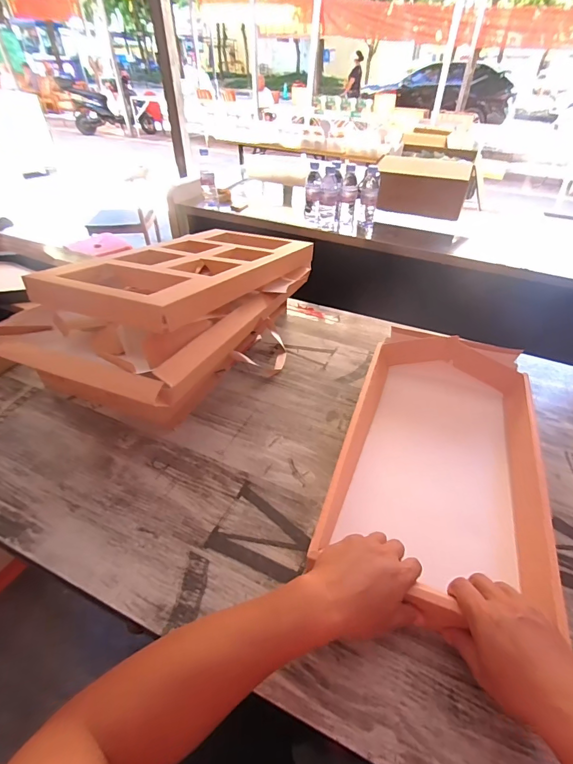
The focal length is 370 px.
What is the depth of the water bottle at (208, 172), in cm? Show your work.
Endpoints: (202, 147), (212, 204)
Real span ≈ 21.3 cm
Span in the image = √((212 − 202)² + (204 − 147)²) = 58 px
Distance from the camera = focal length × real span ÷ span in the image = 370 × 21.3 ÷ 58 = 135.9 cm
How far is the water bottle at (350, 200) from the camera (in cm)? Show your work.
Endpoints: (353, 164), (345, 224)
Real span ≈ 21.2 cm
Span in the image = √((353 − 345)² + (224 − 164)²) = 61 px
Distance from the camera = focal length × real span ÷ span in the image = 370 × 21.2 ÷ 61 = 128.6 cm
